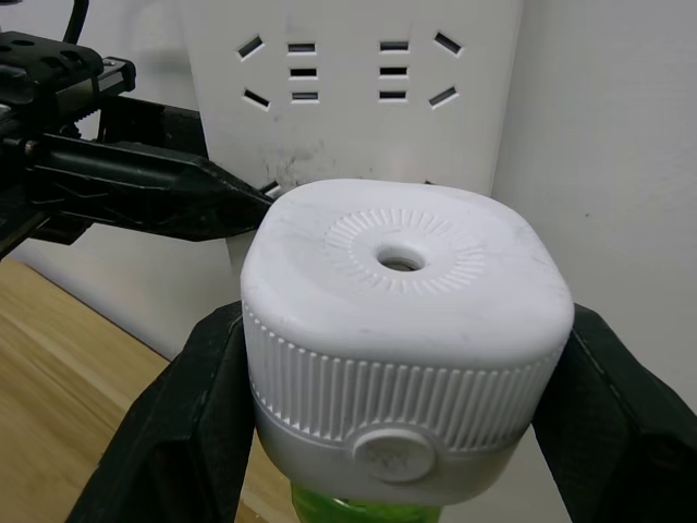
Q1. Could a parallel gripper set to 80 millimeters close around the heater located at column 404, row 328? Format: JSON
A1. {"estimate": true}

